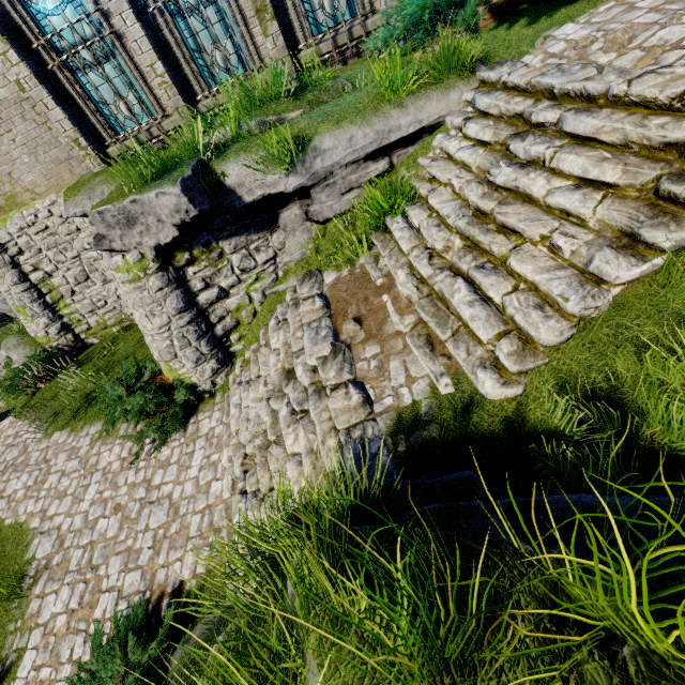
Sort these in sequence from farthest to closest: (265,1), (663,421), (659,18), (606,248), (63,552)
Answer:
(265,1) > (63,552) > (659,18) > (606,248) > (663,421)

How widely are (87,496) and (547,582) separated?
910cm

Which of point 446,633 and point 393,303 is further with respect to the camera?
point 393,303

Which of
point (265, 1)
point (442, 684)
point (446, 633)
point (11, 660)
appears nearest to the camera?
point (442, 684)

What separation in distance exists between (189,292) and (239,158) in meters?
2.90

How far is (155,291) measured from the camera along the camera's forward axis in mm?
6945

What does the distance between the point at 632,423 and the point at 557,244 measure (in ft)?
5.79

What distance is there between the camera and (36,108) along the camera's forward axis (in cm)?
916

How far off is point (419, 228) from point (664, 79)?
2.89 m

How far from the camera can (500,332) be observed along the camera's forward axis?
11.9 feet

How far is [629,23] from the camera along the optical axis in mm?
4191

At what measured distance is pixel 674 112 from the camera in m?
3.09

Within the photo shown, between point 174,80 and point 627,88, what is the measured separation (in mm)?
9951

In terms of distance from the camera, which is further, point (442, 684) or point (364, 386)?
point (364, 386)

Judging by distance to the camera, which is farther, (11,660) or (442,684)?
(11,660)

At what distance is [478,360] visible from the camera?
146 inches

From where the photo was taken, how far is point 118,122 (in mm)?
9594

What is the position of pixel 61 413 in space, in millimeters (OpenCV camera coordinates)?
(-8113, 2055, 9891)

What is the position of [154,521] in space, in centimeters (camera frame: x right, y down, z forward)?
(-355, 339, 648)

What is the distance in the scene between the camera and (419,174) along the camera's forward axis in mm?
5777

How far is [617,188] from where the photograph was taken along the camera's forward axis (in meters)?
3.25

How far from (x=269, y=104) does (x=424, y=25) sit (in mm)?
3390

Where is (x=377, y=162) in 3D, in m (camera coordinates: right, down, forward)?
(0.63, -3.28, 6.24)
